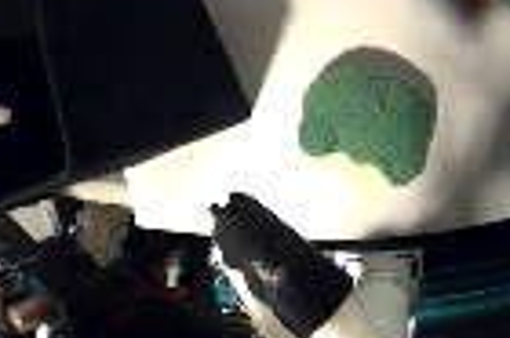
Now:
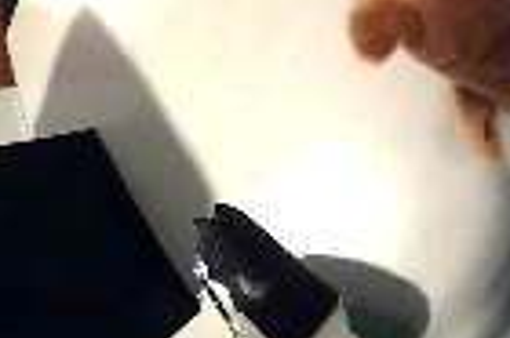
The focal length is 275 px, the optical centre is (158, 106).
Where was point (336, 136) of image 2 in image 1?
out of view
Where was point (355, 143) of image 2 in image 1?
out of view
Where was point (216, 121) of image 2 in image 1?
out of view
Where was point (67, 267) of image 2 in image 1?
[173, 29]
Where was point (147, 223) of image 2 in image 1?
[218, 38]
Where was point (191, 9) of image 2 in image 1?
out of view
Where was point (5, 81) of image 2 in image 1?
out of view
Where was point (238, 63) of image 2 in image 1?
out of view
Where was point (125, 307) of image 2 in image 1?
[208, 79]
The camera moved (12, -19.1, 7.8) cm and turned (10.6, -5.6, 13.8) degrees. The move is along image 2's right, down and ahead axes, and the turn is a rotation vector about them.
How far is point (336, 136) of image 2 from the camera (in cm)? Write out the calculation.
In image 1: out of view, so can't triangulate
Estimated depth: about 16.5 cm
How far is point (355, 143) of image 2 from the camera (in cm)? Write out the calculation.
In image 1: out of view, so can't triangulate
Estimated depth: about 15.6 cm
